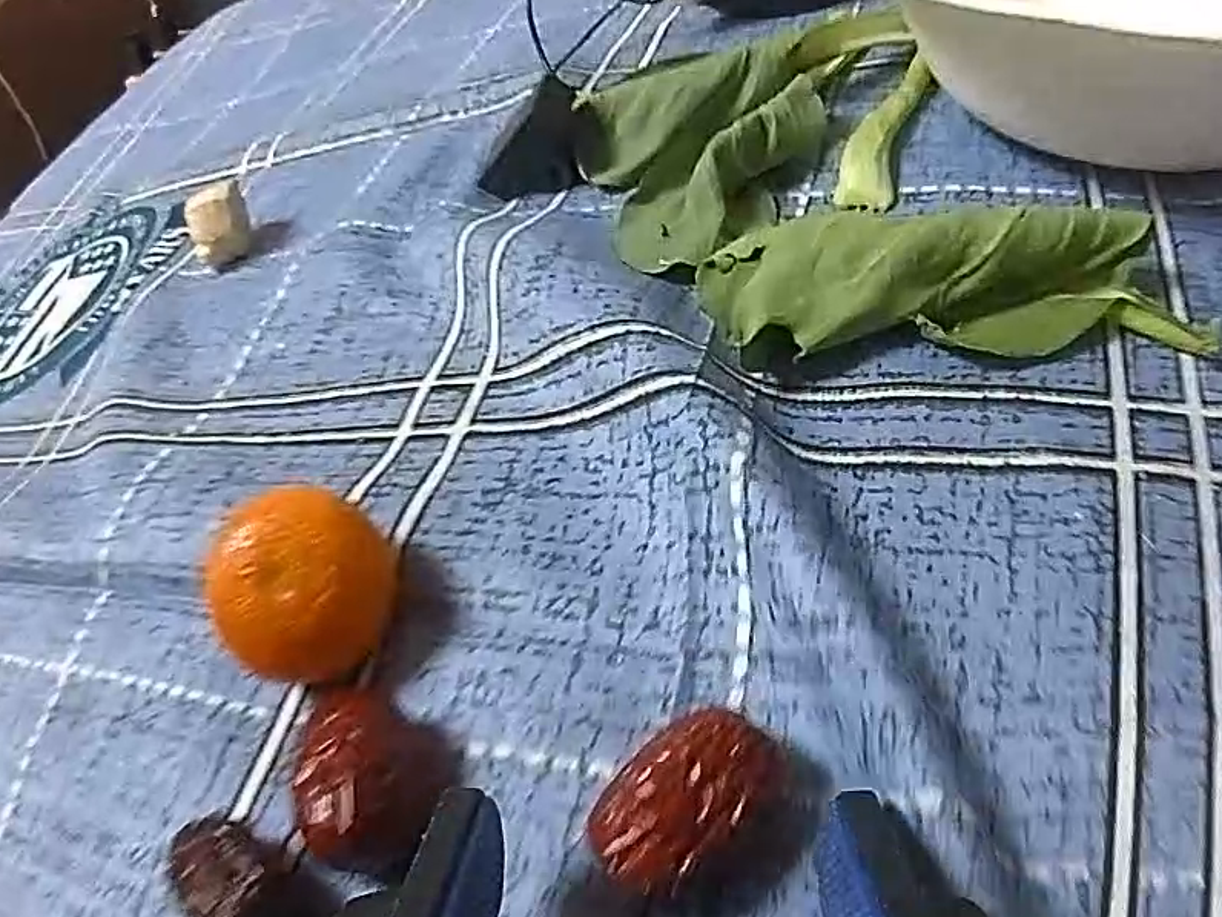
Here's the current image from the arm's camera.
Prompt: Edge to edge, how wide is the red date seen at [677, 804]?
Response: 0.017 m

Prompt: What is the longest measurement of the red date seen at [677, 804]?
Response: 0.027 m

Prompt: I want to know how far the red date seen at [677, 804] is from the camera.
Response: 0.118 m

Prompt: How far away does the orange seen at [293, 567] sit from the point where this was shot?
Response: 0.148 m

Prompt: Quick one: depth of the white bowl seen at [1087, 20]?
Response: 0.139 m

